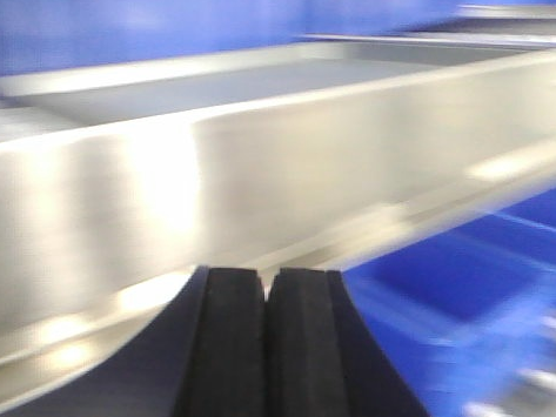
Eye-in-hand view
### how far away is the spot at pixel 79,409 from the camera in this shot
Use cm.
I'd estimate 6.8 centimeters.

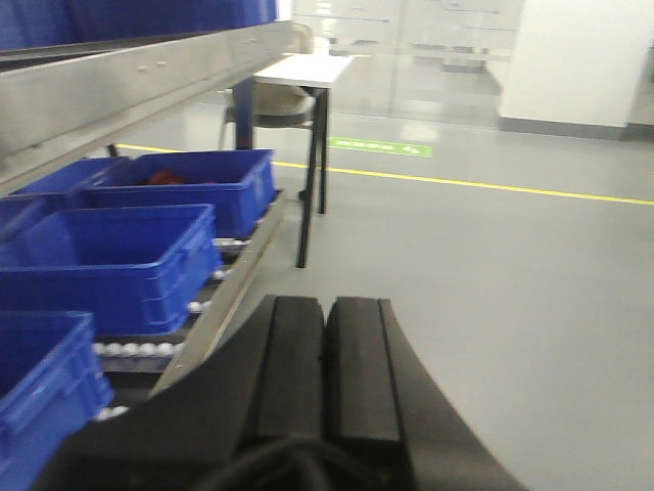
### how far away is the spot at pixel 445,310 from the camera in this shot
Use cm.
I'd estimate 186.3 centimeters.

